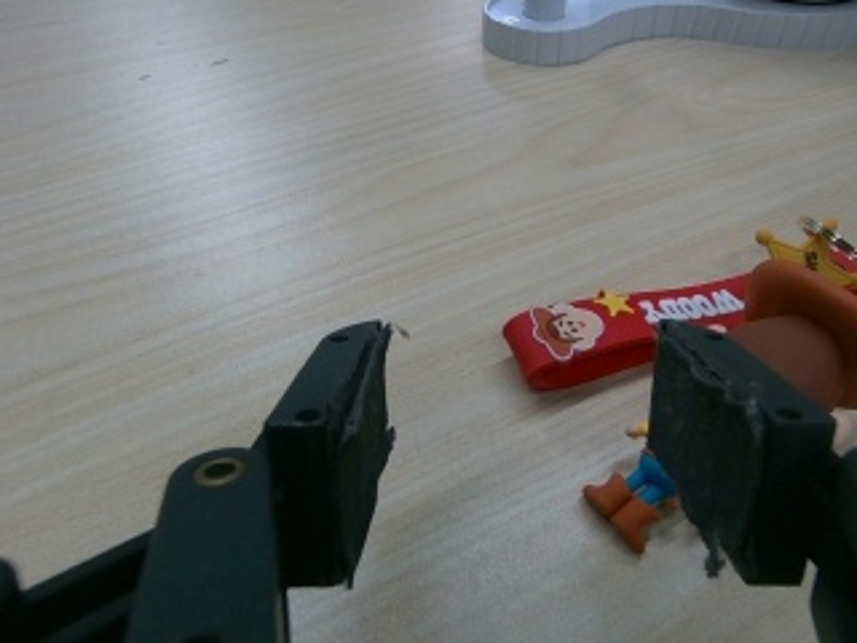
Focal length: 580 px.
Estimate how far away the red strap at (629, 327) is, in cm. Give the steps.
Real span ≈ 1.7 cm
Edge pixels: (623, 296), (637, 362)
Span in the image = √((637 - 623)² + (362 - 296)²) = 67 px
Depth = focal length · real span / span in the image = 580 · 1.7 / 67 = 14.7 cm
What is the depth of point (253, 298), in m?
0.163
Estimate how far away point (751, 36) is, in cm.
27.5
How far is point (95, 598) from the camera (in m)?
0.060
